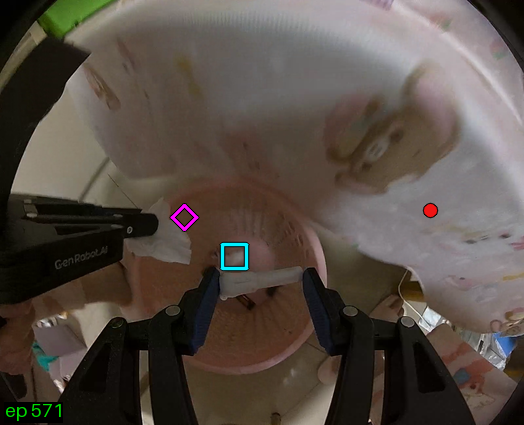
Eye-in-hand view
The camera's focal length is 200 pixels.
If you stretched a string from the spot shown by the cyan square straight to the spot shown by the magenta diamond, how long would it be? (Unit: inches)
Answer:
About 6.9 inches.
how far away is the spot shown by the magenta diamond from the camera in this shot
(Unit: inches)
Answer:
About 11.1 inches.
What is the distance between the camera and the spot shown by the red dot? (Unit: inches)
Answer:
About 3.3 inches.
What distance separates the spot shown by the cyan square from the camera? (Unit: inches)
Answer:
About 16.8 inches.
